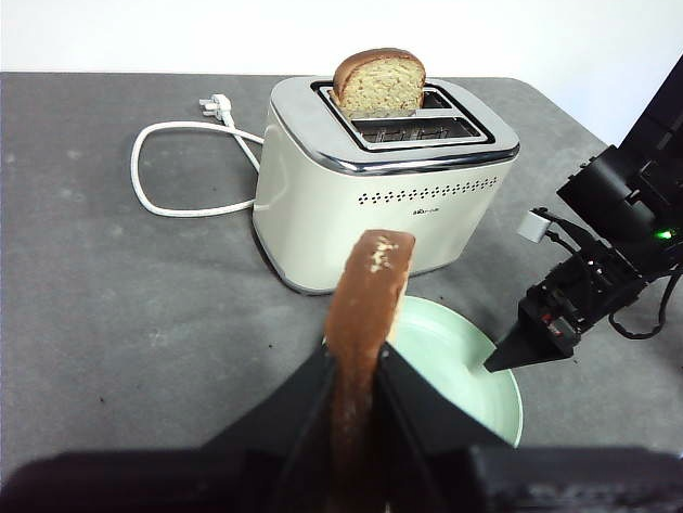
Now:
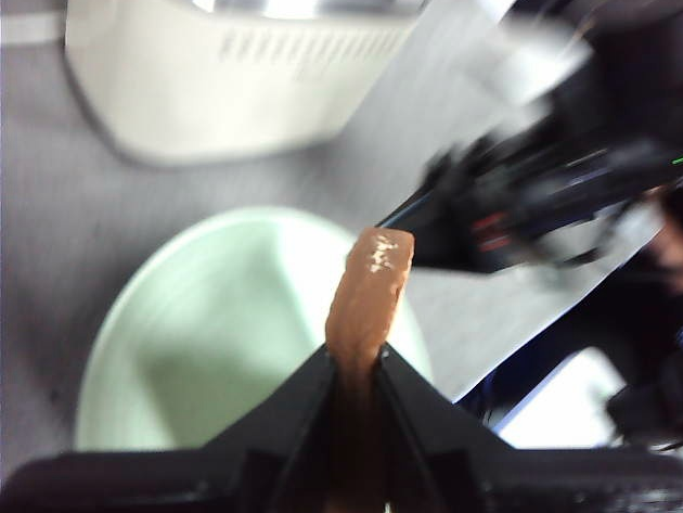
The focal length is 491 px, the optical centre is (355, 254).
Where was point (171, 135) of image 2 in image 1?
[325, 270]
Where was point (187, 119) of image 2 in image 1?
[336, 257]
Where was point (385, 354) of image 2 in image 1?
on the gripper
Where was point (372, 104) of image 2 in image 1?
[489, 233]
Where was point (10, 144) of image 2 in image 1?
[215, 288]
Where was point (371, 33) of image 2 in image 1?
[474, 176]
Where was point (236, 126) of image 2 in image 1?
hidden
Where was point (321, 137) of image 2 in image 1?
[444, 263]
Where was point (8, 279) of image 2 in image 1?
[211, 384]
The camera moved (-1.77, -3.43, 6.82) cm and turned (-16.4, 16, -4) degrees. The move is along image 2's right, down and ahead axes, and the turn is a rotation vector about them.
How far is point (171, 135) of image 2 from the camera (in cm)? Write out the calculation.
In image 1: (325, 270)
Lens distortion: small
Corrected for the turn = (325, 270) rotated by (16.4, -16, 4) degrees = (181, 115)
Disparity in y = 115 − 135 = -20 px
Pixels from centre = 115 − 254 = -139 px
Depth = (focal length × move down − pixels from centre × move ahead) ÷ disparity = (491 × (-3.43) − (-139) × 6.82) ÷ (-20) = (-1684.13 − (-947.98)) ÷ (-20) = -736.15 ÷ (-20) = 36.8 cm
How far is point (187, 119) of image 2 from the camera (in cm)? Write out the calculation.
In image 1: (336, 257)
Lens distortion: small
Corrected for the turn = (336, 257) rotated by (16.4, -16, 4) degrees = (194, 101)
Disparity in y = 101 − 119 = -18 px
Pixels from centre = 101 − 254 = -153 px
Depth = (focal length × move down − pixels from centre × move ahead) ÷ disparity = (491 × (-3.43) − (-153) × 6.82) ÷ (-18) = (-1684.13 − (-1043.46)) ÷ (-18) = -640.67 ÷ (-18) = 35.6 cm
